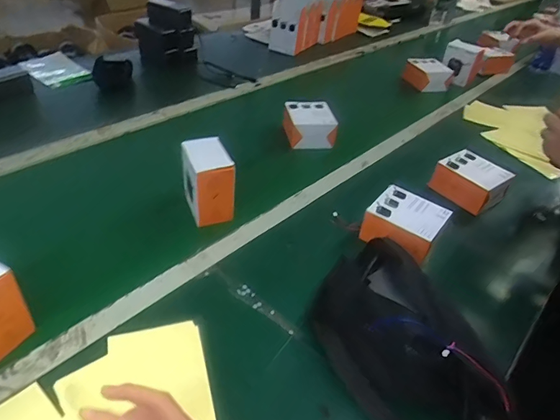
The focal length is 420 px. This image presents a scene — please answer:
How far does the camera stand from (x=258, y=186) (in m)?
1.716

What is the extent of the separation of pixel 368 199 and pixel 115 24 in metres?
1.927

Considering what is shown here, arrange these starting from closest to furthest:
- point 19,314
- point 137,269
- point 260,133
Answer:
point 19,314
point 137,269
point 260,133

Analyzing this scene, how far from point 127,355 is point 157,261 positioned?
21.34 inches

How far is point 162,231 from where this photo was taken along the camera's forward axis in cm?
103.3

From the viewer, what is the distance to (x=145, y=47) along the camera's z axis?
1.219 metres

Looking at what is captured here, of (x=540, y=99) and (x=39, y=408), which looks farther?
(x=540, y=99)

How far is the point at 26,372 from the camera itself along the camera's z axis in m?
0.490

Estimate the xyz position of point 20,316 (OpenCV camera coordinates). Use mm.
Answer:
(-312, 128, 506)

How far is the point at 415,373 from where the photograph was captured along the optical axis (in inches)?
18.90

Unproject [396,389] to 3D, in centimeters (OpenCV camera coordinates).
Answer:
(13.4, 20.7, 48.6)

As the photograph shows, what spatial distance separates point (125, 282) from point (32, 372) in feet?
1.743

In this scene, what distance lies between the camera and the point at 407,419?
475 millimetres

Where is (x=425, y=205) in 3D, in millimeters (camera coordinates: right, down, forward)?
(244, -8, 703)

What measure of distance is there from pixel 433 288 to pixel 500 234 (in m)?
0.340

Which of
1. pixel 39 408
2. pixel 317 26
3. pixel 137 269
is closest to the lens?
pixel 39 408

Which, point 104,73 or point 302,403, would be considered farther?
point 104,73

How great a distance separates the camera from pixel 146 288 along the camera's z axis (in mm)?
604

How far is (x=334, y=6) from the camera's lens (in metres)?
1.439

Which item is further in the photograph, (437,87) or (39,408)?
(437,87)

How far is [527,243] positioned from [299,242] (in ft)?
1.412

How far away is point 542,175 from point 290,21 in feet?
2.786

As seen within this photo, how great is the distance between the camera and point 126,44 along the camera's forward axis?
84.18 inches
